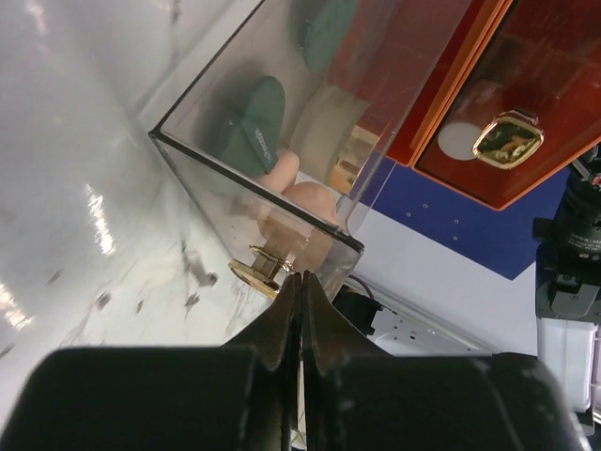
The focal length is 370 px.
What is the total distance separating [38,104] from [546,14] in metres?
0.175

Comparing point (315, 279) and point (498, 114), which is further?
point (498, 114)

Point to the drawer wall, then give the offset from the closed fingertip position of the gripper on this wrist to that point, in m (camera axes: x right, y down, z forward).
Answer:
[198, 202], offset (-0.041, -0.028, -0.005)

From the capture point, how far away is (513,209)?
1.711ft

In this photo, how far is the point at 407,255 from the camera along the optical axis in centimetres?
89.1

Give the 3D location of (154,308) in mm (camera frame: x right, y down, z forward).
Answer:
(-72, 38, 173)

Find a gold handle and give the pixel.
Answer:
[255,269]

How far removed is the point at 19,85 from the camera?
0.069m

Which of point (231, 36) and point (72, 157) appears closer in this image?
point (72, 157)

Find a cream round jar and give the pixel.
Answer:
(331, 121)

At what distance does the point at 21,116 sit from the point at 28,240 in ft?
0.103

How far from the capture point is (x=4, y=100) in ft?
0.223

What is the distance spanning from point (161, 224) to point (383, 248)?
0.809 metres

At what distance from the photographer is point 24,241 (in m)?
0.087

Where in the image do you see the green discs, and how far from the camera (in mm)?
(255, 127), 152 mm

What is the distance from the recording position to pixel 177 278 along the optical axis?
181mm

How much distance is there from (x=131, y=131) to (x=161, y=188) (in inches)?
1.21

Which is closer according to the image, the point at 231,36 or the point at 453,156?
the point at 231,36

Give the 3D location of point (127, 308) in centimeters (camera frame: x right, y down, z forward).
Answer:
(-7.3, 3.3, 14.9)

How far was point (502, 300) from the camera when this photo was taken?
2.769 feet

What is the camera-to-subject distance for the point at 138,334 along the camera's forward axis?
172mm
